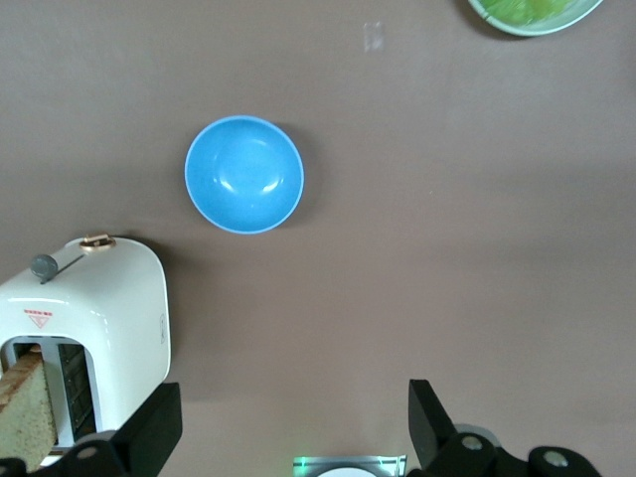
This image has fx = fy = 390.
[request] Point to the toaster, then give the depth in centimeters.
[reply] (127, 328), 41 cm
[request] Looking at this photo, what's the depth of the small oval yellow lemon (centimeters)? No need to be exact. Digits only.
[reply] Not visible.
[request] In this picture, how far from the camera is the surface at (32, 443) (centimeters)? No need to be exact. Digits only.
[reply] 38
[request] What's farther from the viewpoint: the surface at (386, 292) or the surface at (202, 121)?
[reply] surface at (386, 292)
